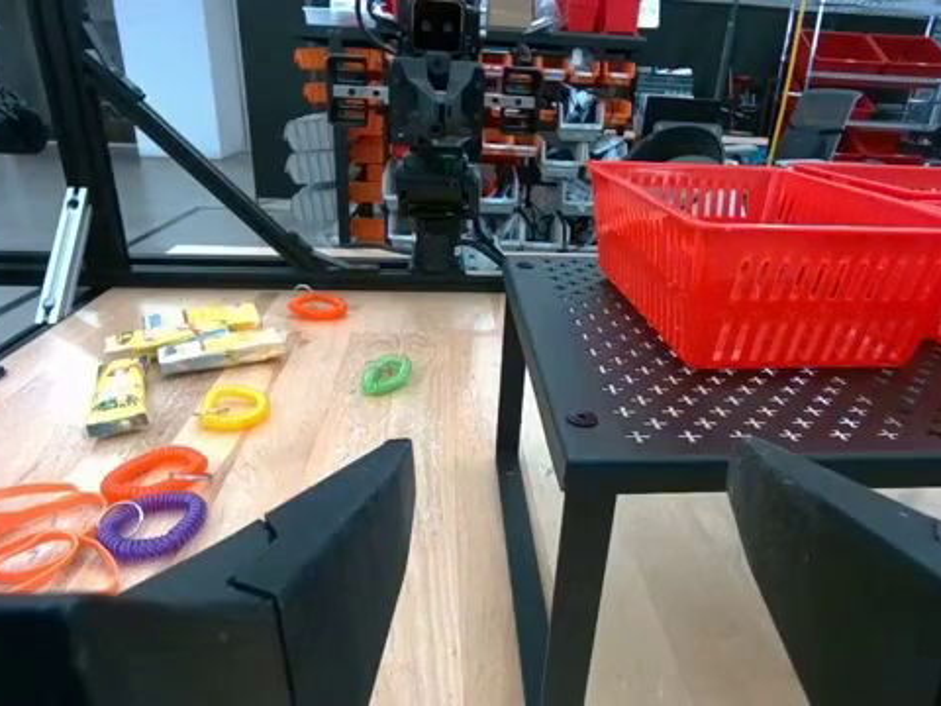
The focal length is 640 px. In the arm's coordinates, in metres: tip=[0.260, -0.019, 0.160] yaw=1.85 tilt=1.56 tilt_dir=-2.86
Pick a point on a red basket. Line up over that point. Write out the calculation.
Red basket: at (777, 267)
Going straight down, the gripper lands: below the image
Gap right in the image: about 0.077 m
Gap up in the image: about 0.108 m
Image right, in the arm's axes = (cos(yaw), sin(yaw)) = (cos(1.85), sin(1.85)) = (-0.276, 0.961)
Image up, in the arm's axes = (-sin(yaw), cos(yaw)) = (-0.961, -0.276)
Move = gap right * image right + gap up * image up = 0.077 * (-0.276, 0.961) + 0.108 * (-0.961, -0.276) = (-0.125, 0.044) m
Target = tip + move = (0.260, -0.019) + (-0.125, 0.044) = (0.135, 0.025) m
Length of the move = sqrt((-0.125)^2 + 0.044^2) = 0.133 m
Already lined up (within 0.02 m)? 0.133 >= 0.02, so no
